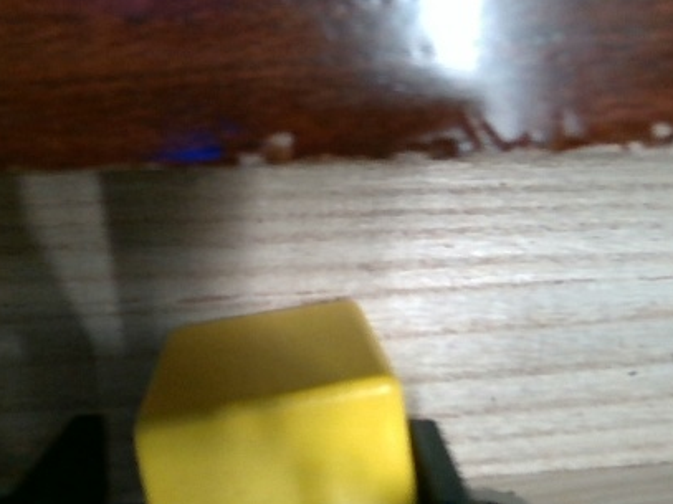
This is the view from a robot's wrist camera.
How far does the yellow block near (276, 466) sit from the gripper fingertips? 0.049 meters
